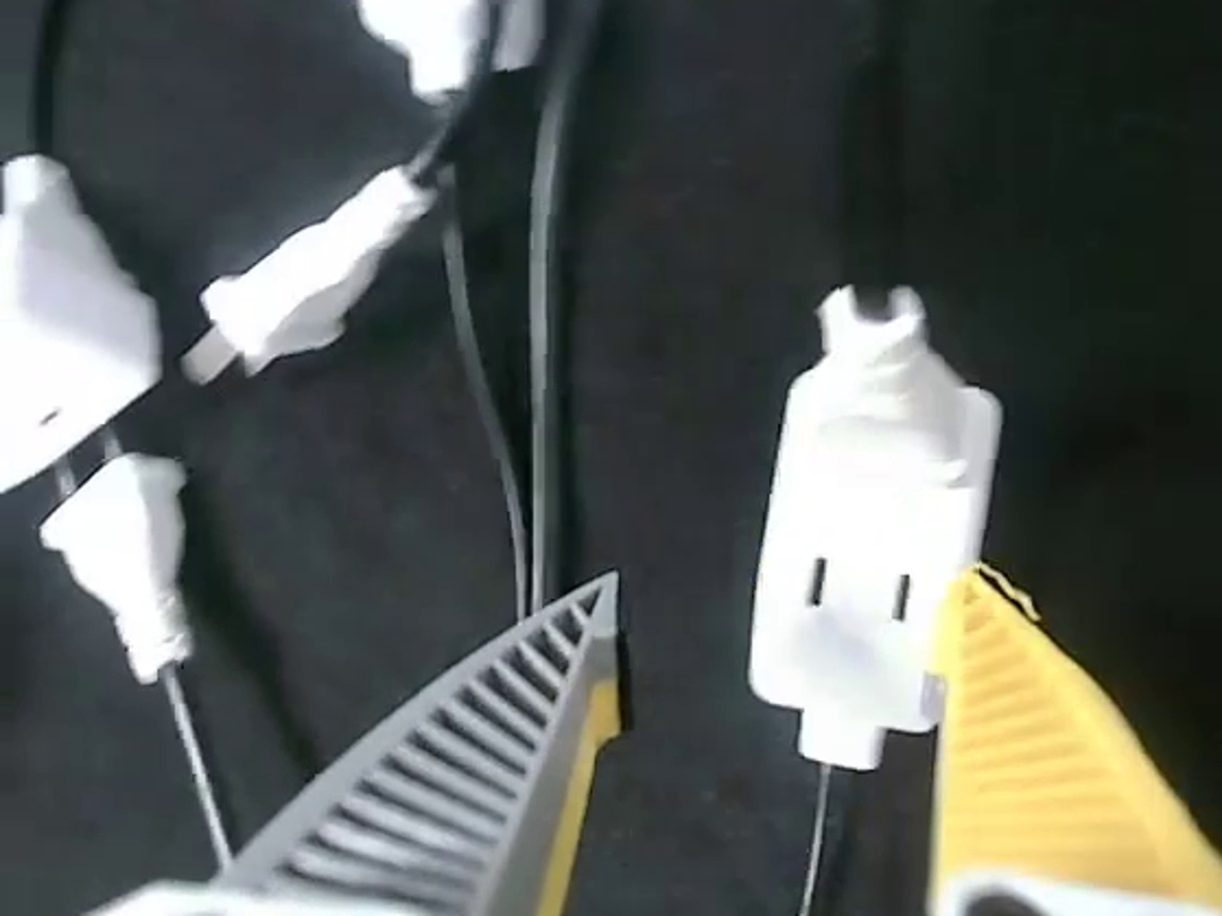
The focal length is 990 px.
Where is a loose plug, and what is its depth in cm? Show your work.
Position in the image: (307, 287)
Endpoints: (285, 240), (343, 328)
Size in the image = √((343 - 285)² + (328 - 240)²) = 105 px
Physical size ≈ 1.8 cm
Distance from the camera = focal length · physical size / size in the image = 990 · 1.8 / 105 = 17.0 cm
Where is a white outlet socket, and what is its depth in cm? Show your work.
Position in the image: (868, 527)
Endpoints: (769, 510), (980, 546)
Size in the image = √((980 - 769)² + (546 - 510)²) = 214 px
Physical size ≈ 3.2 cm
Distance from the camera = focal length · physical size / size in the image = 990 · 3.2 / 214 = 14.8 cm
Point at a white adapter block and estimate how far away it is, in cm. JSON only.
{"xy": [66, 361], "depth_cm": 18.3}
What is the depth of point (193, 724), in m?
0.184
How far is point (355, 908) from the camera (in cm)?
7.3
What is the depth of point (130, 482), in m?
0.182
